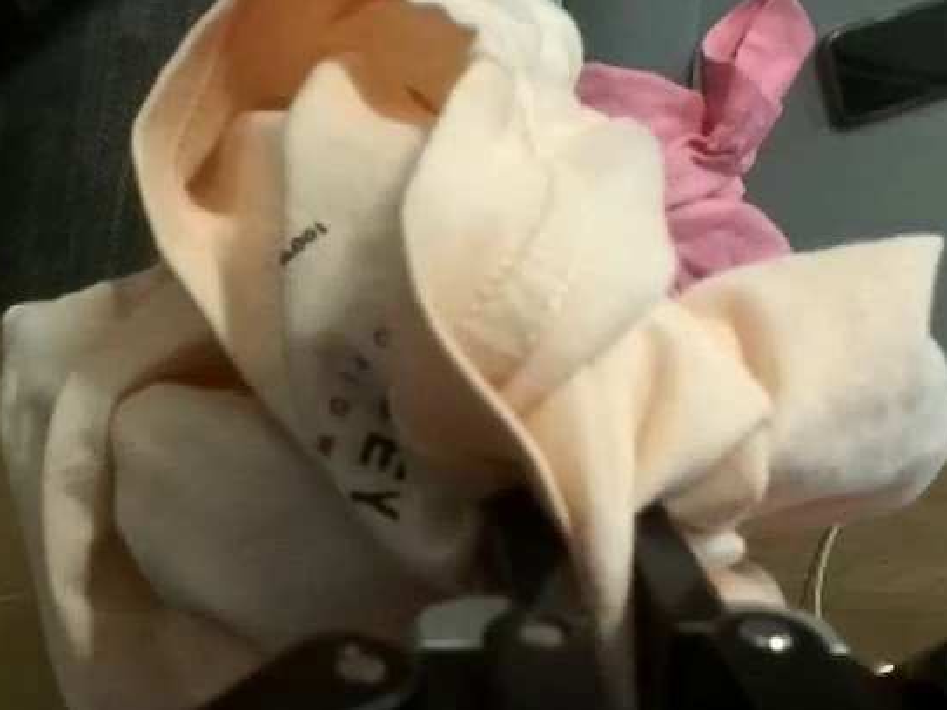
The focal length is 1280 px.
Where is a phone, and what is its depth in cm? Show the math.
Position in the image: (913, 58)
Edges: (898, 13), (926, 103)
Span in pixels = sqrt((926 - 898)^2 + (103 - 13)^2) = 94 px
True span ≈ 7.6 cm
Distance from the camera = focal length * true span / span in pixels = 1280 * 7.6 / 94 = 103.5 cm
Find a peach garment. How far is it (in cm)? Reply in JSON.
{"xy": [402, 341], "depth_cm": 16.1}
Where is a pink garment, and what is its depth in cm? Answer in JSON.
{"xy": [712, 124], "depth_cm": 50.4}
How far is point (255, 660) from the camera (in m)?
0.180
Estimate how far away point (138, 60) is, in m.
1.496
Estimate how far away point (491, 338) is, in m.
0.160
